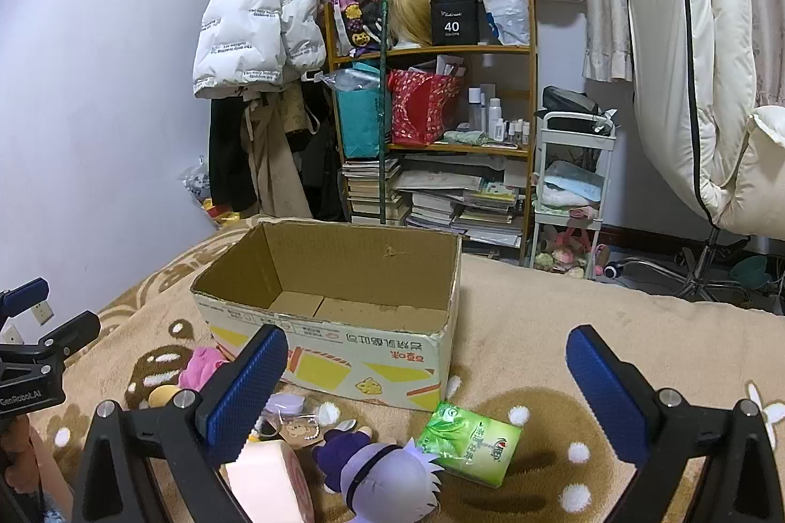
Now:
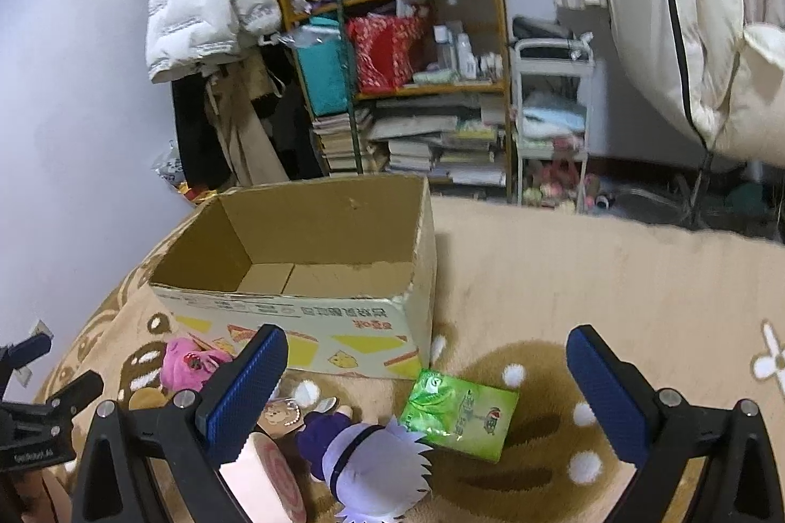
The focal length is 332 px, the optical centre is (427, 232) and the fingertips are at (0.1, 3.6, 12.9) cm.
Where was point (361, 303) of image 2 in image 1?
[402, 337]
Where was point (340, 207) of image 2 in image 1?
[378, 253]
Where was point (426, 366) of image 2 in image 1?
[443, 400]
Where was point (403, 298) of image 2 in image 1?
[439, 336]
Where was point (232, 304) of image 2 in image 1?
[278, 323]
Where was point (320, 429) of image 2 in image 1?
[341, 445]
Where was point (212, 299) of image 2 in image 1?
[257, 316]
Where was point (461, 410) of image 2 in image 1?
[472, 438]
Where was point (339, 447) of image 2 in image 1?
[359, 461]
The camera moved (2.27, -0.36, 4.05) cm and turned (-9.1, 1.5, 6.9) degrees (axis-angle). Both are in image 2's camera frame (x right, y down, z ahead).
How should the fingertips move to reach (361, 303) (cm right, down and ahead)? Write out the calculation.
Same point in image 1: (402, 337)
Lens distortion: small
Without the rotation = (402, 337) rotated by (9.1, -1.5, -6.9) degrees = (404, 284)
Parallax in x = 404 - 361 = 43 px
Pixels from centre = 404 - 427 = -23 px
Depth = (focal length * move right - pixels from centre * move ahead) / parallax = (332 * 2.27 - (-23) * 4.05) / 43 = (753.64 - (-93.15)) / 43 = 846.79 / 43 = 19.7 cm
Right of the camera ≈ -4.0 cm
Down from the camera ≈ 4.4 cm
From the fingertips = (right, down, depth) - fingertips = (-4.0, 4.4, 19.7) - (0.1, 3.6, 12.9) = (-4.1, 0.8, 6.8) cm
Would the fingertips close on that exact spot? no
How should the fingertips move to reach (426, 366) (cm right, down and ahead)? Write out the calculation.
Same point in image 1: (443, 400)
Lens distortion: too large to triangulate
Depth by eye ≈ 25.9 cm
Right of the camera ≈ -0.1 cm
Down from the camera ≈ 11.1 cm
From the fingertips = (right, down, depth) - fingertips = (-0.1, 11.1, 25.9) - (0.1, 3.6, 12.9) = (-0.2, 7.5, 13.0) cm
Would the fingertips close on that exact spot? no
